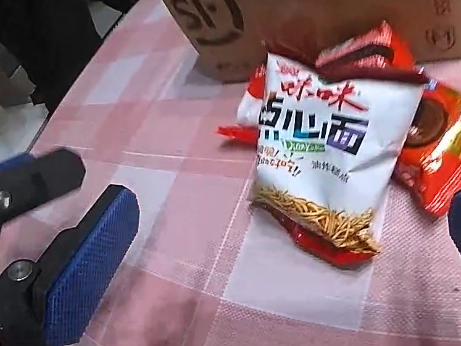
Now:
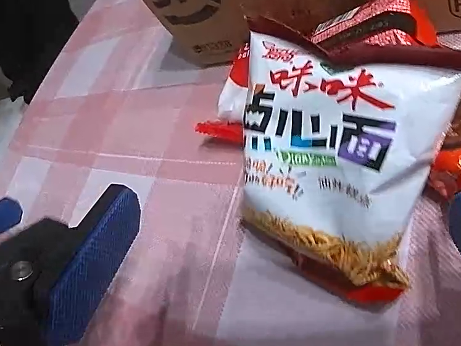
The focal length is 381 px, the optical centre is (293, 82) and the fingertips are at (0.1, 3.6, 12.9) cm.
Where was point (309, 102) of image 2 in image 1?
[308, 105]
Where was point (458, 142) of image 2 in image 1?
[421, 143]
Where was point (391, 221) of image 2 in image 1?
[365, 196]
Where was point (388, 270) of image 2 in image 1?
[363, 239]
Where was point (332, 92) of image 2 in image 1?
[325, 98]
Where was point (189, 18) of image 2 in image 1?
[216, 41]
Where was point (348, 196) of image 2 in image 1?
[333, 174]
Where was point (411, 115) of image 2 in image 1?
[380, 115]
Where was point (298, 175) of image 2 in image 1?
[297, 158]
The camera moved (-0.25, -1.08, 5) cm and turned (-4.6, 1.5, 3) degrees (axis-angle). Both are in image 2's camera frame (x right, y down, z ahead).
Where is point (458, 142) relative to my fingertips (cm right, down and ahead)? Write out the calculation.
Match in image 1: (421, 143)
Lens distortion: too large to triangulate
Depth: about 13.7 cm
Right of the camera: about 6.4 cm
Down from the camera: about 2.3 cm
From the fingertips = (right, down, depth) - fingertips = (6.4, 2.3, 13.7) - (0.1, 3.6, 12.9) = (6.3, -1.3, 0.8) cm
Between the fingers? no
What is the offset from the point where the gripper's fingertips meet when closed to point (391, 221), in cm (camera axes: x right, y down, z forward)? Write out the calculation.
Match in image 1: (365, 196)
Lens distortion: significant, but it mostly cancels in the depth
With the camera's turn undone = (365, 196) rotated by (4.6, -1.5, -3) degrees = (358, 159)
Shift in y = 159 - 221 = -62 px
Pixels from centre = 159 - 82 = 77 px
Depth = (focal length * move down - pixels from centre * move ahead) / shift = (381 * (-1.08) - 77 * 5) / (-62) = (-411.48 - 385) / (-62) = -796.48 / (-62) = 12.8 cm
Right of the camera: about 3.5 cm
Down from the camera: about 5.0 cm
From the fingertips = (right, down, depth) - fingertips = (3.5, 5.0, 12.8) - (0.1, 3.6, 12.9) = (3.4, 1.4, -0.1) cm
Between the fingers? maybe
